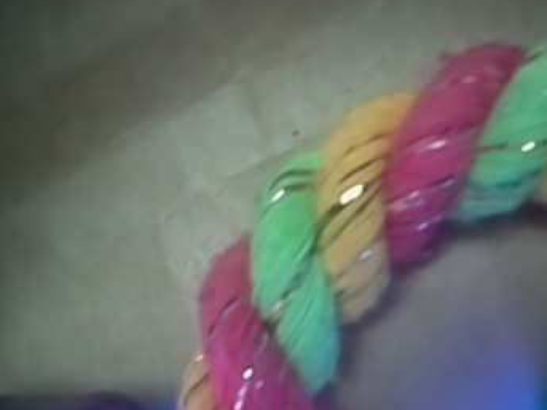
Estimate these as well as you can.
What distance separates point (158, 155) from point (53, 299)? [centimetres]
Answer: It's about 2.6 centimetres.
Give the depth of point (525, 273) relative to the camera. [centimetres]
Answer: Point (525, 273) sits about 6.5 centimetres away.
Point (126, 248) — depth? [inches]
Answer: The camera is 3.0 inches from point (126, 248).
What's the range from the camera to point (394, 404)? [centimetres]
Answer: Point (394, 404) sits about 6.6 centimetres away.
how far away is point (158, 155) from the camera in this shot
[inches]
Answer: 3.1 inches or so.
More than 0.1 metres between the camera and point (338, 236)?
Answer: No.
